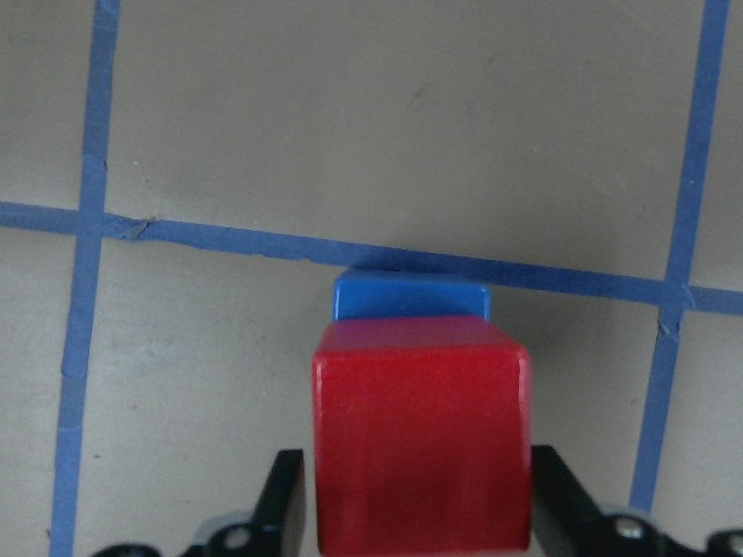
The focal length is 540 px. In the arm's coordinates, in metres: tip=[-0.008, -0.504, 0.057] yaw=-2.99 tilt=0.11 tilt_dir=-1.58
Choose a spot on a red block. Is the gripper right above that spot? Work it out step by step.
Red block: pixel (424, 463)
Going straight down, the gripper lands at: (413, 472)
Offset right in the picture ≈ 0.000 m
Offset up in the picture ≈ 0.014 m
Picture right, in the arm's axes = (cos(yaw), sin(yaw)) = (cos(-2.99), sin(-2.99)) = (-0.989, -0.151)
Picture up, in the arm's axes = (-sin(yaw), cos(yaw)) = (0.151, -0.989)
Move = offset right × picture right + offset up × picture up = 0.000 × (-0.989, -0.151) + 0.014 × (0.151, -0.989) = (0.002, -0.014) m
New position = tip + move = (-0.008, -0.504) + (0.002, -0.014) = (-0.006, -0.518) m
Length of the move = √(0.002² + (-0.014)²) = 0.014 m
Lined up (within 0.02 m)? 0.014 < 0.02, so yes
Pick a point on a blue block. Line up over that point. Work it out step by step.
Blue block: pixel (367, 295)
Going straight down, the gripper lands at: (413, 472)
Offset right in the picture ≈ -0.012 m
Offset up in the picture ≈ 0.052 m
Picture right, in the arm's axes = (cos(yaw), sin(yaw)) = (cos(-2.99), sin(-2.99)) = (-0.989, -0.151)
Picture up, in the arm's axes = (-sin(yaw), cos(yaw)) = (0.151, -0.989)
Move = offset right × picture right + offset up × picture up = -0.012 × (-0.989, -0.151) + 0.052 × (0.151, -0.989) = (0.020, -0.050) m
New position = tip + move = (-0.008, -0.504) + (0.020, -0.050) = (0.012, -0.554) m
Length of the move = √(0.020² + (-0.050)²) = 0.054 m
Lined up before moving (within 0.02 m)? 0.054 ≥ 0.02, so no
